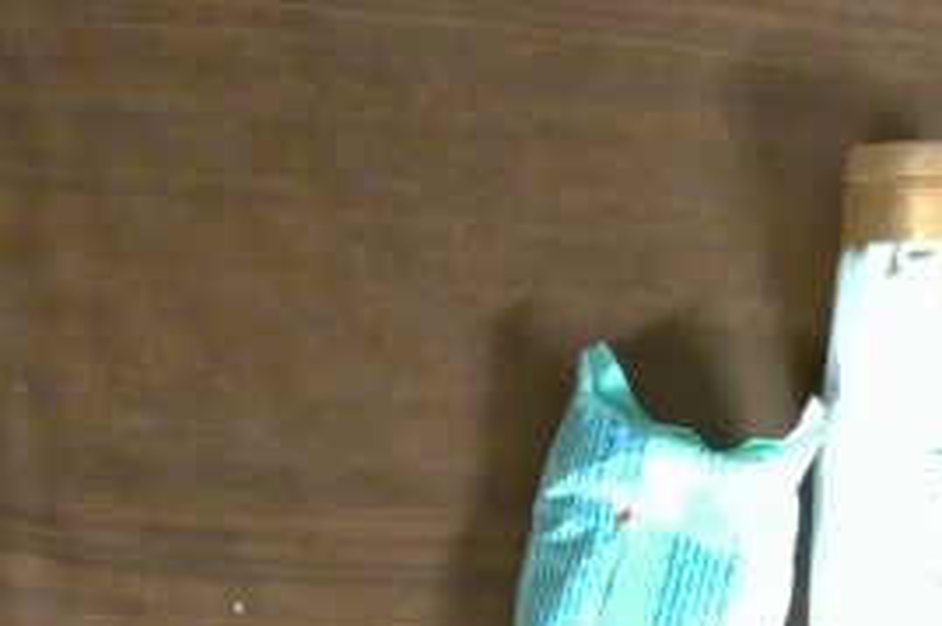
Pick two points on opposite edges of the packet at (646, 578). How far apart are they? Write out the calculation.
Physical span ≈ 7.3 cm
Edges: (527, 559), (790, 602)
Span in the image = √((790 − 527)² + (602 − 559)²) = 266 px
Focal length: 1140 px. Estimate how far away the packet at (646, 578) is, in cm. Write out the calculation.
Depth = focal length × physical span / span in the image = 1140 × 7.3 / 266 = 31.3 cm
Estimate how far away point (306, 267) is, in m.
0.342
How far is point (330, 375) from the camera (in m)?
0.340
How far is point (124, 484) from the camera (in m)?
0.335
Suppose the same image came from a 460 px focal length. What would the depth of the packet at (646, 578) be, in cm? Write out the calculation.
Depth = focal length × physical span / span in the image = 460 × 7.3 / 266 = 12.6 cm
